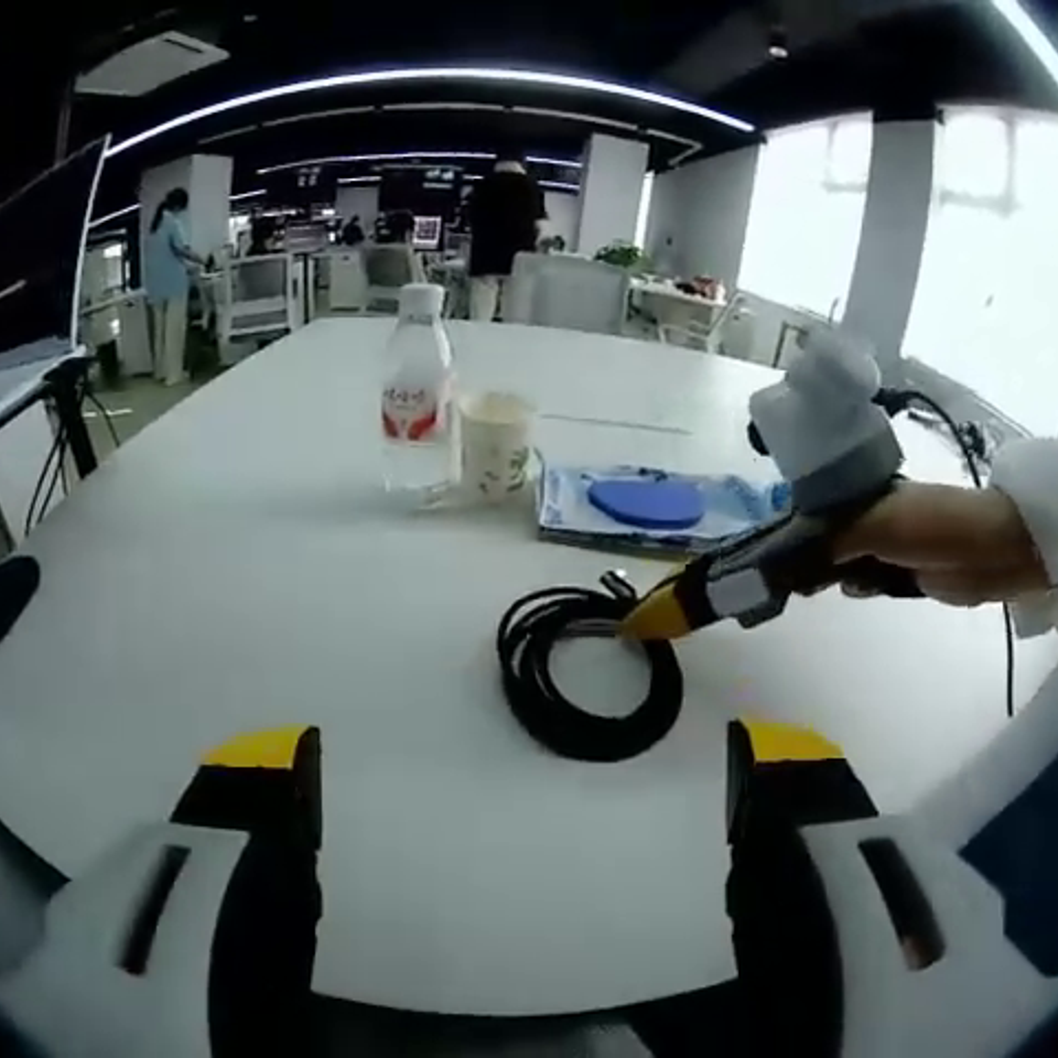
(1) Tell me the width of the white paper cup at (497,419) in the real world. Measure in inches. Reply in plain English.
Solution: The white paper cup at (497,419) measures 2.1 in across.
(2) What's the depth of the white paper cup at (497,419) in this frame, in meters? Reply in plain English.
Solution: In this image, the depth of the white paper cup at (497,419) is roughly 0.371 m.
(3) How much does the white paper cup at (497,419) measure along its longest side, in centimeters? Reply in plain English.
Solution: The object referred to as the white paper cup at (497,419) is roughly 9.3 cm long.
